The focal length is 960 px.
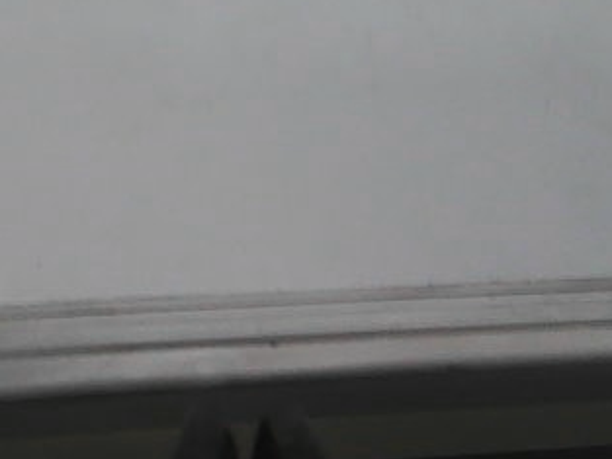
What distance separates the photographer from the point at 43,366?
0.630ft

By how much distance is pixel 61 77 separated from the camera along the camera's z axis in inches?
7.93

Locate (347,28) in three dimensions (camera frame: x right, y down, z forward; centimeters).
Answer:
(0.9, -4.5, 21.5)

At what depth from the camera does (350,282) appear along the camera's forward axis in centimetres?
21.2

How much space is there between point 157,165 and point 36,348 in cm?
4.6

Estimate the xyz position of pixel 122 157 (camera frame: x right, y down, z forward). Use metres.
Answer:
(-0.039, -0.015, 0.203)

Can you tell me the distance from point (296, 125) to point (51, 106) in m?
0.053

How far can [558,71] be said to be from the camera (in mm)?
225

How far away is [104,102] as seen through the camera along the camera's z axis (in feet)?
0.666

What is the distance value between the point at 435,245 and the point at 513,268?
0.061ft

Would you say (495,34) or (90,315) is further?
(495,34)

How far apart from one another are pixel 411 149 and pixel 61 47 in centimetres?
8.0

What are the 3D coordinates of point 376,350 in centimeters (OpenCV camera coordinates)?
(1.5, 2.6, 20.7)

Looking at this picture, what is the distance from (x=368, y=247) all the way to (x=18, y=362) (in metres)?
0.078

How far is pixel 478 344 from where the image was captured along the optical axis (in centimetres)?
21.2

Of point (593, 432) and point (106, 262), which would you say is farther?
point (593, 432)

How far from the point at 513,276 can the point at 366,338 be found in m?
0.037

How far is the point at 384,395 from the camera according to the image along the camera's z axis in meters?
0.210

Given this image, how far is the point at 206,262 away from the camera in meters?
0.205

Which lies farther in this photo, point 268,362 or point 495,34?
point 495,34

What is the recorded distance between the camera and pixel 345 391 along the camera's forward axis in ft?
0.678
